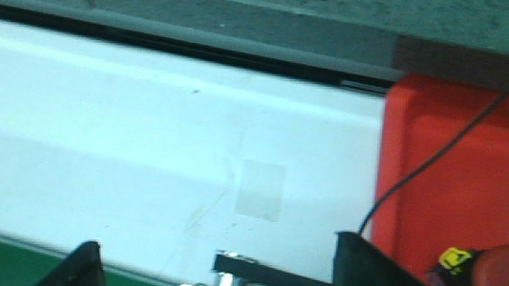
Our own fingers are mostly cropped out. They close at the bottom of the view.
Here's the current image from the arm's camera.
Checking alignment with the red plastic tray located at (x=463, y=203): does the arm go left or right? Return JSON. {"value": "right"}
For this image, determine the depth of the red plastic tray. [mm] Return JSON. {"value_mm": 311}
